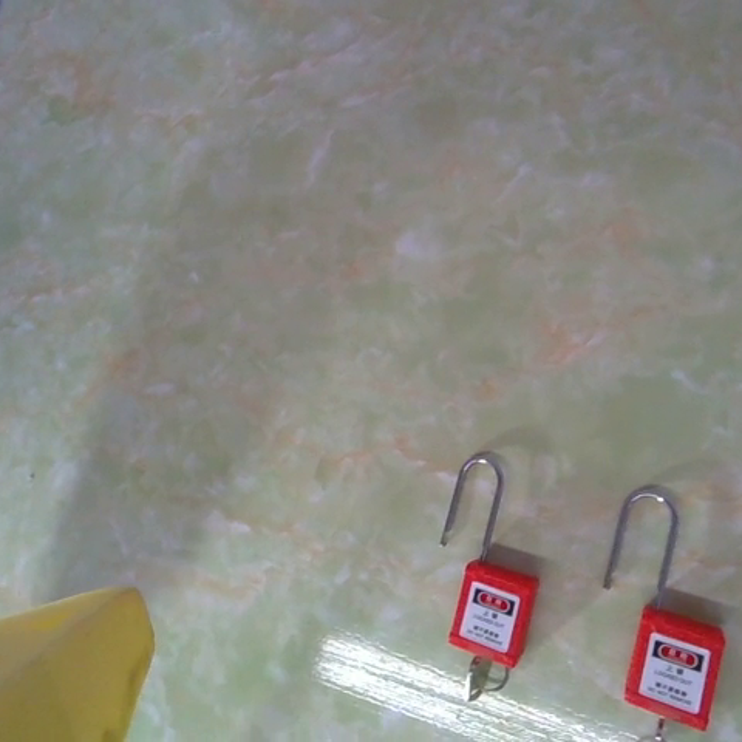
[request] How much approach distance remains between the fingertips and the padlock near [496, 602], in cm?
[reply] Something like 17.2 centimeters.
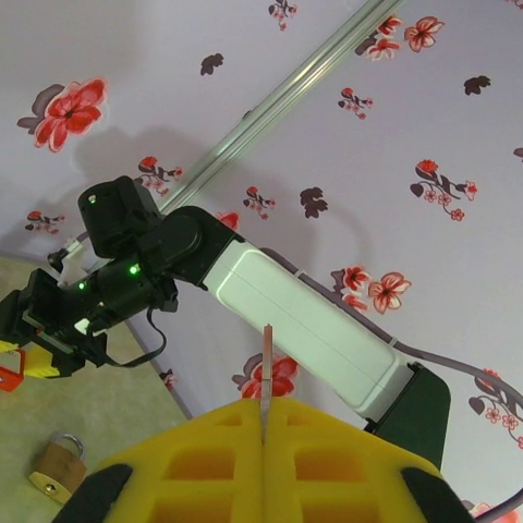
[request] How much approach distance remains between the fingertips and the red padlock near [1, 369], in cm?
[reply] Something like 24.1 centimeters.
